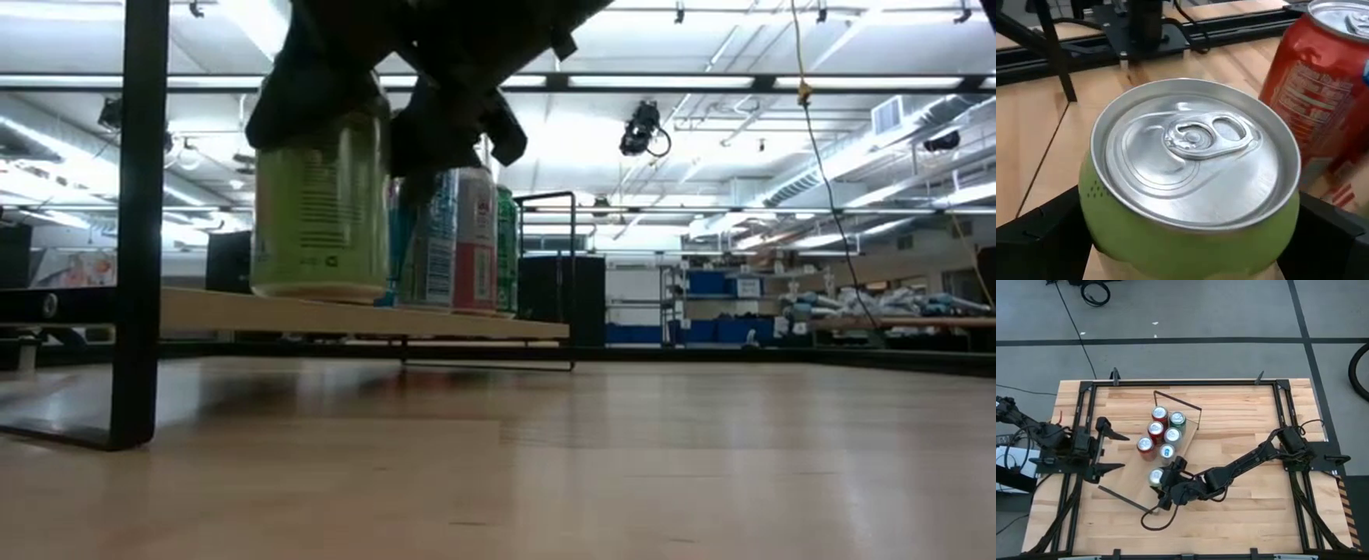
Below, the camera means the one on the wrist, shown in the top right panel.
How far in the gripper's pointing direction does the red Fanta can seen at column 1337, row 85 lie beyond the fingertips, in mm?
Answer:
31 mm
How far the fingers are from the silver pull-tab lid seen at column 1193, row 175, in mm?
Answer:
43 mm
Horizontally speaking, is the red Fanta can seen at column 1337, row 85 right of the tool tip? Yes or no?
Answer:
yes
What vertical jog, in the gripper frame, puts the fingertips in line with the red Fanta can seen at column 1337, row 85, in mm?
Answer:
up: 38 mm
